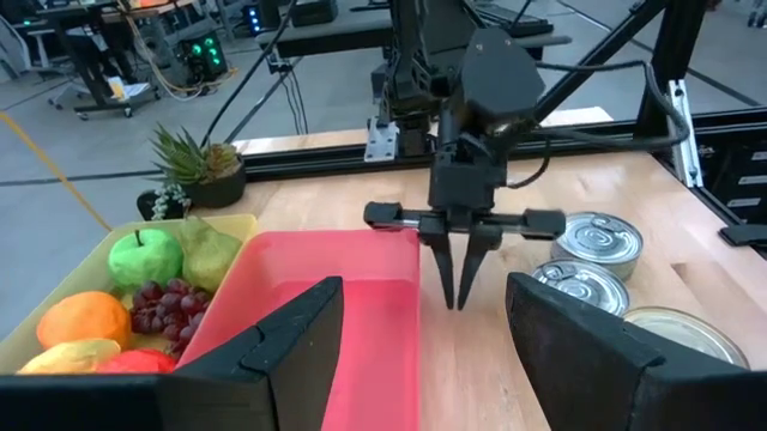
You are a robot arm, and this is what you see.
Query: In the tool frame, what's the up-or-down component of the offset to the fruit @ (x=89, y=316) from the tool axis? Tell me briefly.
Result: Looks like 15.0 cm down.
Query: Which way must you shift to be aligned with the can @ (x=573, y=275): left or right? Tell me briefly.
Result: Looks like right.
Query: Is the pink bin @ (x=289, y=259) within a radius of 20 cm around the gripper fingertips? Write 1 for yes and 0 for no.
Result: 0
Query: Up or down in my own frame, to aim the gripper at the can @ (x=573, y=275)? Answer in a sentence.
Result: In the tool frame, pointing straight at the can @ (x=573, y=275) requires the gripper to move down.
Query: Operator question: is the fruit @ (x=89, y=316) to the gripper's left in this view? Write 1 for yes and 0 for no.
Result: 1
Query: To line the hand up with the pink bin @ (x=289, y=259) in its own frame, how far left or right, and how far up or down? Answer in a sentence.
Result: The gripper should go 12.1 cm left and 13.7 cm down.
